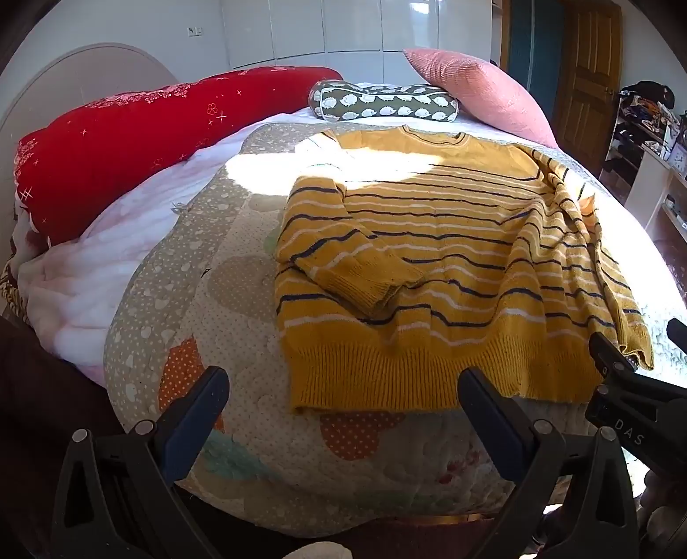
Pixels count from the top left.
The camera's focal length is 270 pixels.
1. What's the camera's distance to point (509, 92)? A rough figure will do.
about 452 mm
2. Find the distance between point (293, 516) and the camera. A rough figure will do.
about 195 mm
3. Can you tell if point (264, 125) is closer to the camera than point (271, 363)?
nope
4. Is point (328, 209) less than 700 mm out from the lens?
yep
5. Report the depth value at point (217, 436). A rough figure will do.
about 160 mm
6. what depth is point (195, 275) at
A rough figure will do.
about 253 mm
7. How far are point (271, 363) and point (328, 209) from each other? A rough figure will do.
about 170 mm
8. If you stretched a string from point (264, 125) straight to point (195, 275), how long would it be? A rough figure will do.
about 469 mm
